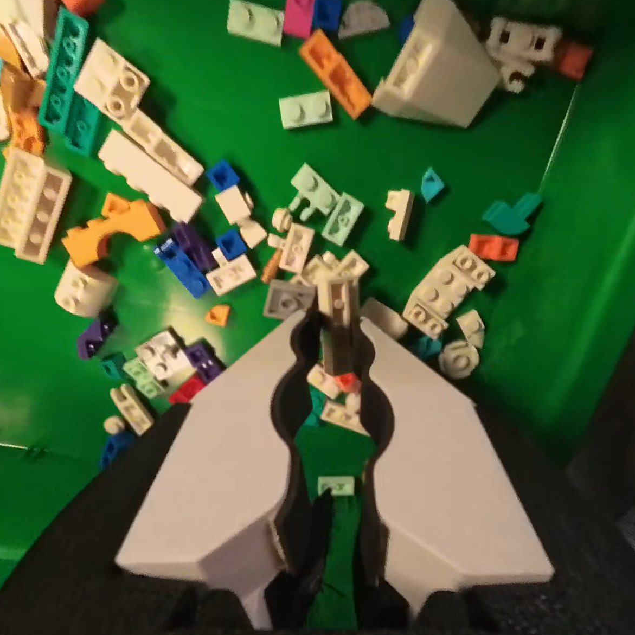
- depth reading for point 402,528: 0.065 m
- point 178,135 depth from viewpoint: 0.152 m
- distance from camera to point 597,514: 0.067 m
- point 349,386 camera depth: 0.172 m
